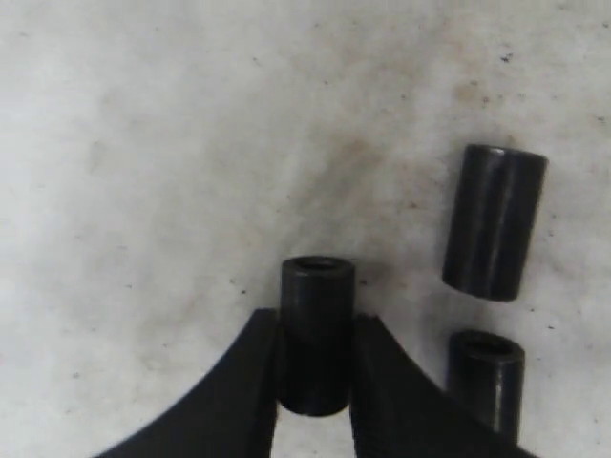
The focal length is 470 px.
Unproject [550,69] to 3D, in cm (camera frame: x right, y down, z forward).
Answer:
(5.9, -3.4, 11.5)

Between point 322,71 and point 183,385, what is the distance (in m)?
0.094

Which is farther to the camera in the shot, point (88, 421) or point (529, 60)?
point (88, 421)

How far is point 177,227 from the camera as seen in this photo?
0.413 feet

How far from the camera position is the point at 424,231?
123 mm

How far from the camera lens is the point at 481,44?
4.51 inches

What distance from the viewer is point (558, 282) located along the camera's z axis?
0.124 m

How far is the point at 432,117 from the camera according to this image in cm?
11.8

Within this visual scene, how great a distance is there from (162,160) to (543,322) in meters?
0.109

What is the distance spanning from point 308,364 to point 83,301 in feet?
0.223

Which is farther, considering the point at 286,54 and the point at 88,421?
the point at 88,421

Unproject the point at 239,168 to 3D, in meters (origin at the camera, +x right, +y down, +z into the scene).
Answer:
(-0.017, -0.010, 0.122)

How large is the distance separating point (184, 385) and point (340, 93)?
91mm

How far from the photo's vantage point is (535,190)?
107mm

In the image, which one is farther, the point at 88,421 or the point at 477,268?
the point at 88,421

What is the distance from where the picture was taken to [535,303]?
0.411 ft

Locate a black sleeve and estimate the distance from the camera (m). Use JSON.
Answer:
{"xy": [317, 305], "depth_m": 0.103}

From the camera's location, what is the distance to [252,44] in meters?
0.117
